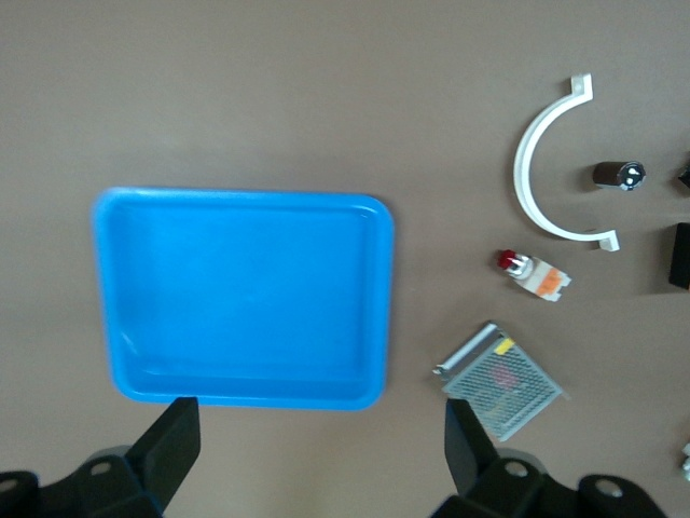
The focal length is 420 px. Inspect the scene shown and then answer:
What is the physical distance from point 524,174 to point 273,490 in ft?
1.723

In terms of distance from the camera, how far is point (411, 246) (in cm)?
49.7

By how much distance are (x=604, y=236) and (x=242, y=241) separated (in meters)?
0.417

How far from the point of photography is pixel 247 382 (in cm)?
53.2

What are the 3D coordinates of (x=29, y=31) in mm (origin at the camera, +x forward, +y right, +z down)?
(442, -338, -246)

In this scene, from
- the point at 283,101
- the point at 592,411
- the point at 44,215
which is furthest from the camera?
the point at 592,411

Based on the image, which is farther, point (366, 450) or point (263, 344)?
point (366, 450)

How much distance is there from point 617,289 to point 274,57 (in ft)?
1.595

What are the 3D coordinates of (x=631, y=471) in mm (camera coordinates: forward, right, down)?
(573, 391, 287)

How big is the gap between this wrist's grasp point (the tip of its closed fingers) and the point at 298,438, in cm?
43.6

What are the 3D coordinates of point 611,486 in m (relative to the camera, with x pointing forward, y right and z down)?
(0.095, 0.060, 0.051)

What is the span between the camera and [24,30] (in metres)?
0.442

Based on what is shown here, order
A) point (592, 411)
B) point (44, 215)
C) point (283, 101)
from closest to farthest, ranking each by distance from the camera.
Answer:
point (283, 101)
point (44, 215)
point (592, 411)

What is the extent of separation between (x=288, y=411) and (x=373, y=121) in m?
0.379

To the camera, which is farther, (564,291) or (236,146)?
(564,291)

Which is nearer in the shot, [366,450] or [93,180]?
[93,180]

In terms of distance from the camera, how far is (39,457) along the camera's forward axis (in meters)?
0.569

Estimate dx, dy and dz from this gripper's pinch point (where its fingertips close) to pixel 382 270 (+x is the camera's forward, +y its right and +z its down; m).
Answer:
(0.308, 0.048, -0.055)

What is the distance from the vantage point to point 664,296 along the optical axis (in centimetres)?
51.2

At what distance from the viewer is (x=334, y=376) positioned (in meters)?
0.535

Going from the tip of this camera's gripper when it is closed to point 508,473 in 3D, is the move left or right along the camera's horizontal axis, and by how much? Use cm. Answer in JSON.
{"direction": "right", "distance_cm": 5.0}

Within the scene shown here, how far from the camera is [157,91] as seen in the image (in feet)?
1.494

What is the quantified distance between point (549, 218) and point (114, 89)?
1.682 ft

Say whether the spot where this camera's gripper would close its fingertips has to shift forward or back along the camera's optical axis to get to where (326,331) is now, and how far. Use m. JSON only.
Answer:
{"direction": "forward", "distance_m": 0.357}

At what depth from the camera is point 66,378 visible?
0.540 meters

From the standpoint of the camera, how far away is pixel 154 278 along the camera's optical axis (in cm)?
50.5

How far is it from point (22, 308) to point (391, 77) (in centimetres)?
52.6
